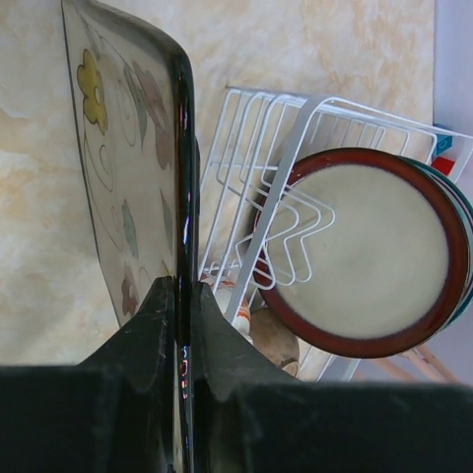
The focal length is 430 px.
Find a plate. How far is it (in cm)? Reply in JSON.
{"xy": [379, 298], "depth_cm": 40.3}
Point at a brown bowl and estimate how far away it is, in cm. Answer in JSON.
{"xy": [379, 347], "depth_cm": 40.7}
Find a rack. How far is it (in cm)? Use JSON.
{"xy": [278, 127], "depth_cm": 43.0}
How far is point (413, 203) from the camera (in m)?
0.373
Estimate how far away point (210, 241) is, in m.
0.439
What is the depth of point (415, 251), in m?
0.378
